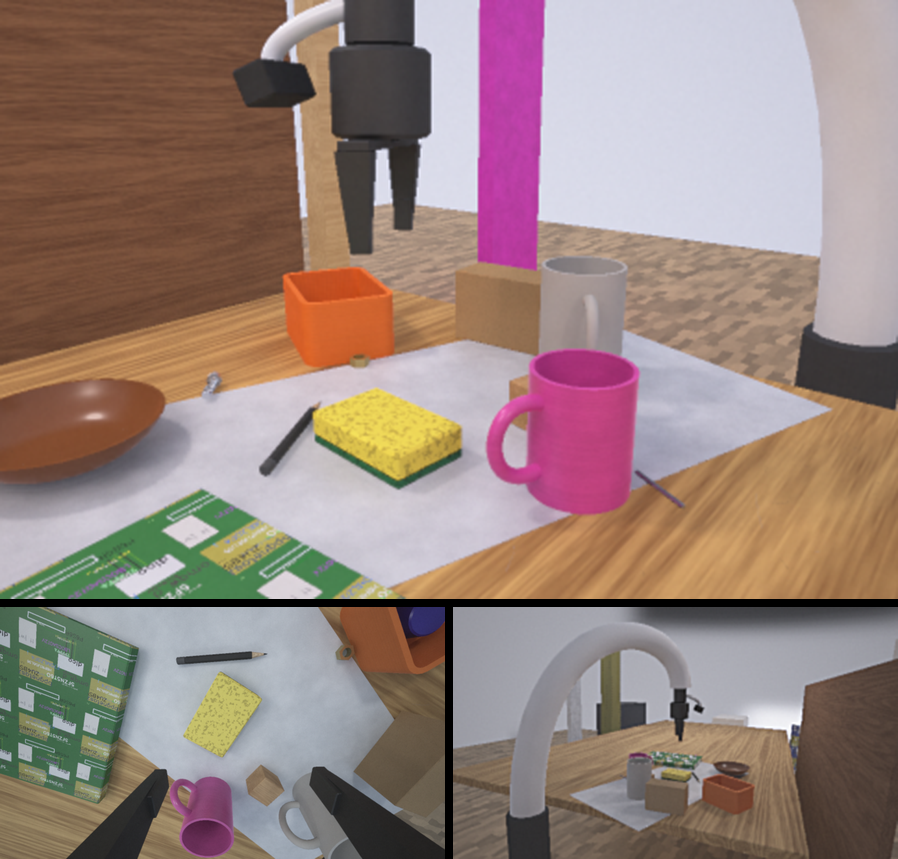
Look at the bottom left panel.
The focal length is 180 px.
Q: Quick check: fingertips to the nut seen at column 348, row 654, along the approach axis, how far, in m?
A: About 0.143 m, forward only.
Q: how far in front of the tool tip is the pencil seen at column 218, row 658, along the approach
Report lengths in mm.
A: Looks like 143 mm.
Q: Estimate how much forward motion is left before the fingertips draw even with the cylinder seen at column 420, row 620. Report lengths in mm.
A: The cylinder seen at column 420, row 620: 113 mm.
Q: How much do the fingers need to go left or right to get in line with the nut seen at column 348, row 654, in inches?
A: Roughly 5.6 in right for the nut seen at column 348, row 654.
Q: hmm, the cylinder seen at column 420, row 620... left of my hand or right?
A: Going by the photo, right.
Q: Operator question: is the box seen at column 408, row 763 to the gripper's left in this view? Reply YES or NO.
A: NO.
